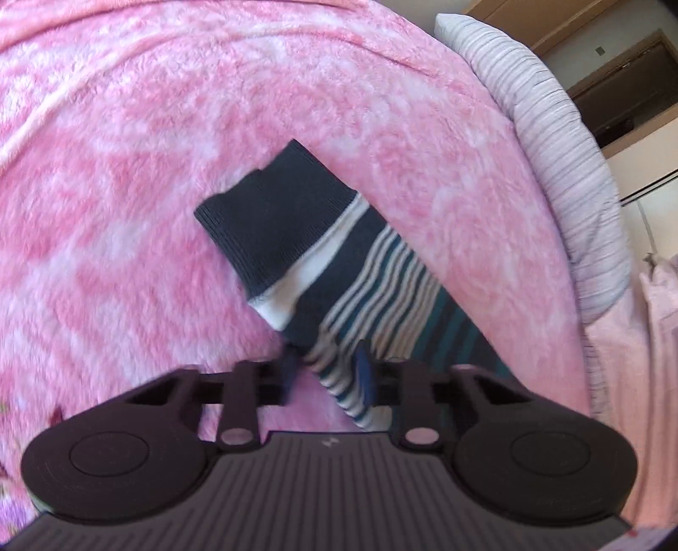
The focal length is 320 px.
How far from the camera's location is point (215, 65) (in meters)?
0.169

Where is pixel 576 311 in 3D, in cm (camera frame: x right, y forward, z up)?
(43.5, 42.8, -7.4)

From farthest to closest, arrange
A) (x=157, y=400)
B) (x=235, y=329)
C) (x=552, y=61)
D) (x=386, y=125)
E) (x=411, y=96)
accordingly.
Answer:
(x=552, y=61), (x=411, y=96), (x=386, y=125), (x=235, y=329), (x=157, y=400)

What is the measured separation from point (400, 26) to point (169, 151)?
426 mm

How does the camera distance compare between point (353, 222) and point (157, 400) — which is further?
point (353, 222)

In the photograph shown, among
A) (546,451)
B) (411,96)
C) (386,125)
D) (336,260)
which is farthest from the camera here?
(411,96)

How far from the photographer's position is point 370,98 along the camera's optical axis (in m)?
0.259

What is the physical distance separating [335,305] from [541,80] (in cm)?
57.7

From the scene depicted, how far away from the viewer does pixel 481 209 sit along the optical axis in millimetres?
320

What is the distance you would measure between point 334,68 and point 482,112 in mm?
322

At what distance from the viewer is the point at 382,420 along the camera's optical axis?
5.73 inches

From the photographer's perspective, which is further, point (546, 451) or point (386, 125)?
point (386, 125)

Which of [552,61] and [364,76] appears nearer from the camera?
[364,76]

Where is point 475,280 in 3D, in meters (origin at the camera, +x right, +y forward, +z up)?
(0.135, 0.270, -0.010)

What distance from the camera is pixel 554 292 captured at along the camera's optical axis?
1.280 ft

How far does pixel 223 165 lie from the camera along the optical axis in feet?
0.511

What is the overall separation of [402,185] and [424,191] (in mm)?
30

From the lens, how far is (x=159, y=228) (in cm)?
12.8

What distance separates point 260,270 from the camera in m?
0.143

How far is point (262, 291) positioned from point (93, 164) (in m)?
0.106

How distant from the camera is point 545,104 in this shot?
0.401 m

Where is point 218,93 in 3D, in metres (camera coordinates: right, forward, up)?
(-0.069, 0.165, 0.109)

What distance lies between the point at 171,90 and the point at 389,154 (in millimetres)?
176
